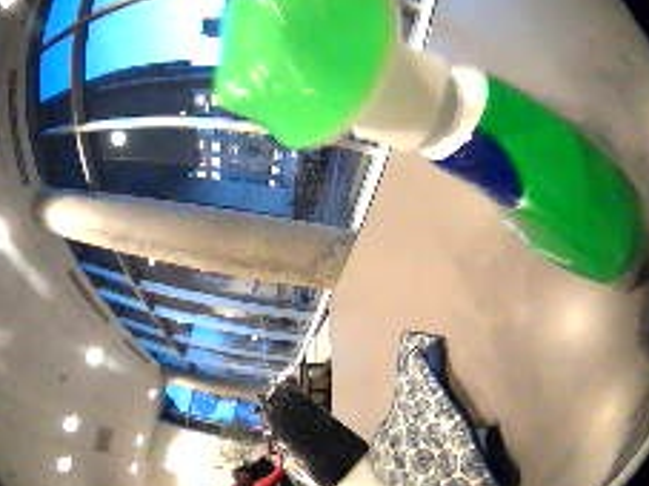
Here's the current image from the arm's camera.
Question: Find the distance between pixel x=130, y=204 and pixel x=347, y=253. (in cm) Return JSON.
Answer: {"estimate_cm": 204.4}

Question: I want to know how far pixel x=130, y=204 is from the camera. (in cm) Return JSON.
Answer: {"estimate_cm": 151.8}

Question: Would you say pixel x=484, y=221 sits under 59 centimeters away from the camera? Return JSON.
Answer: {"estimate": true}

